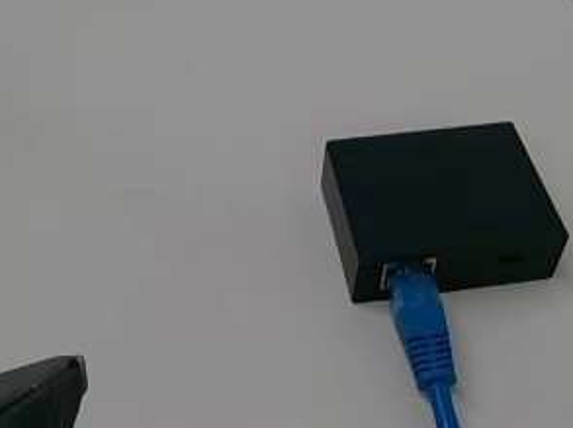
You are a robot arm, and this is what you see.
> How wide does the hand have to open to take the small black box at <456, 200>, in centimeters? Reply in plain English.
6 cm or so.
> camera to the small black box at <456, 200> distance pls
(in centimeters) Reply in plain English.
That's 20 cm.
